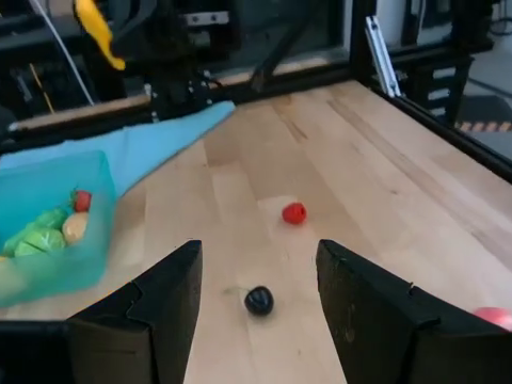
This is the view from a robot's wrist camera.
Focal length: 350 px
<question>Panning a tight window horizontally from the red strawberry @ column 81, row 197 toward the dark cherry @ column 259, row 302: is that a pan to the left or right?</question>
<answer>right</answer>
<question>To hold on to the red strawberry @ column 81, row 197 for as long as possible while panning, which way should the camera go, right or left?</question>
<answer>left</answer>
